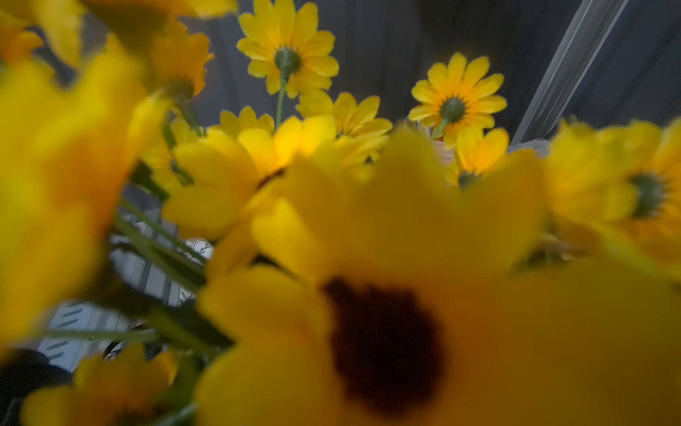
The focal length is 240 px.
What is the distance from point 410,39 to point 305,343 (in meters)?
0.427

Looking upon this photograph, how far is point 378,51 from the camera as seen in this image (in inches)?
14.37

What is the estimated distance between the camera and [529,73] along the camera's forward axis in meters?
0.454

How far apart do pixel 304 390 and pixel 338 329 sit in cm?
1.8

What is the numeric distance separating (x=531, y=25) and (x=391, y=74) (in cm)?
24.9

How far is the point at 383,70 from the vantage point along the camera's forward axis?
38.3 cm

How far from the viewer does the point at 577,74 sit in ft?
1.520

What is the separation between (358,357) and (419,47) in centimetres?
42.9

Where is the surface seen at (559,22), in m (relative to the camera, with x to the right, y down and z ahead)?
(0.395, -0.298, 0.409)

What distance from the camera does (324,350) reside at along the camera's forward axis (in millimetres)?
63

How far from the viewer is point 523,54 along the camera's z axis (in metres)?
0.425

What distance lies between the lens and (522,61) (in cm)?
43.5

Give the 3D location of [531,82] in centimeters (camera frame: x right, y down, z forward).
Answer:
(39.8, -23.2, 47.1)

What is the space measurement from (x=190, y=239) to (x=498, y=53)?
541mm

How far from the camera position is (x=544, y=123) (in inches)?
20.91

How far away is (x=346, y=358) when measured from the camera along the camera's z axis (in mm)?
79

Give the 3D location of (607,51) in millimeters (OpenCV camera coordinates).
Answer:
(502, -264, 431)
